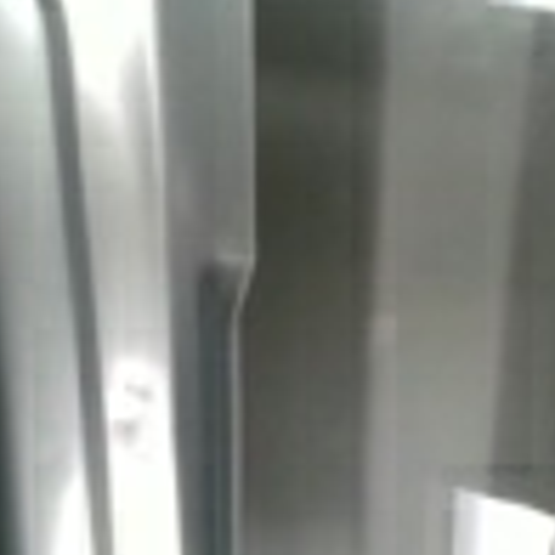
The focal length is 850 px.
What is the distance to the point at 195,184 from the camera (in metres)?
0.200

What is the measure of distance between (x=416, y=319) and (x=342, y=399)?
0.040m

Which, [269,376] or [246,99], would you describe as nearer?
[246,99]

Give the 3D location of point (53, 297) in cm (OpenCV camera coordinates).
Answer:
(-5.7, 0.5, 22.1)

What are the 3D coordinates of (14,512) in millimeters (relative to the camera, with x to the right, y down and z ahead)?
(-74, 66, 246)

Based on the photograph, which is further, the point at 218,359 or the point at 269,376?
the point at 269,376

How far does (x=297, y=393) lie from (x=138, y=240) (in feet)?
0.365

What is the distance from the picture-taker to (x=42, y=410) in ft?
0.765

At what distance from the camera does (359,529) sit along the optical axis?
313mm

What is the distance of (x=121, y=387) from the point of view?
22.5 cm

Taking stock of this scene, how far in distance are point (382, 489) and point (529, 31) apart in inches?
6.39

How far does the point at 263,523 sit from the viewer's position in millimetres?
322

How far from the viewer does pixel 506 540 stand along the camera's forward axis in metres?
0.298

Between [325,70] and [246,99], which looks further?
[325,70]

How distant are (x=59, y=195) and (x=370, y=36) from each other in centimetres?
10.6

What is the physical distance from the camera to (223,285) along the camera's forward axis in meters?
0.205

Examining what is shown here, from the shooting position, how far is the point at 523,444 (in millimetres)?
289

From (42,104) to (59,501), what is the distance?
0.356 ft

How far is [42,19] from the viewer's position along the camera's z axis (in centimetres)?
20.0

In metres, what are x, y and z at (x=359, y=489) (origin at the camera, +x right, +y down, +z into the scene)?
(0.030, 0.077, 0.307)

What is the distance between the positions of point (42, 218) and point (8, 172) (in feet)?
0.044
